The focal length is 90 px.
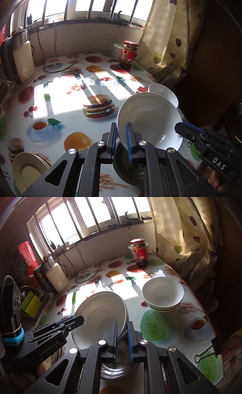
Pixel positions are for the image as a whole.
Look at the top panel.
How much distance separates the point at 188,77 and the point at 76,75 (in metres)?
1.021

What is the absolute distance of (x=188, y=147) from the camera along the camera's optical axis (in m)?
0.226

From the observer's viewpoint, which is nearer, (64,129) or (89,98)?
(64,129)

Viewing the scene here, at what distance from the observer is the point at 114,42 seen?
53.8 centimetres

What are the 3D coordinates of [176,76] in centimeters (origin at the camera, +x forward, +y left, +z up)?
(54.9, -39.5, 17.9)

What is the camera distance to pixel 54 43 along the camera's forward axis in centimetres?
36.3

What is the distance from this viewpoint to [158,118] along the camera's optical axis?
15.9cm

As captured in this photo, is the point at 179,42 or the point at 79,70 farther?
the point at 179,42

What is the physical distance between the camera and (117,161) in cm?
15.3

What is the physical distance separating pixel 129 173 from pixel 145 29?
0.698 m

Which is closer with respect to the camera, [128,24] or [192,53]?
[128,24]

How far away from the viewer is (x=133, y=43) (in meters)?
0.362

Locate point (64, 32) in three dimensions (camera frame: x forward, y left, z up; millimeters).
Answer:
(346, 321, 397)

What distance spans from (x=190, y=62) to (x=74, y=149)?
3.668ft

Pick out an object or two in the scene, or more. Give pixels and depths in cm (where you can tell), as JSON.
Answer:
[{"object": "kettle", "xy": [21, 62]}, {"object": "steel bowl", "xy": [128, 168], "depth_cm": 16.8}, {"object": "smaller white bowl", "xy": [163, 92], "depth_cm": 30.4}, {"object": "fruit-print table", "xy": [68, 106], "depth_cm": 24.0}, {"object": "red-lidded jar", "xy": [128, 54], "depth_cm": 39.0}]

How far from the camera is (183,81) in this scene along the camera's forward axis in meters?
0.827

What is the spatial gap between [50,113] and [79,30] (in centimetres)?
48.1

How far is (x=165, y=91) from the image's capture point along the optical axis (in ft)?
0.994
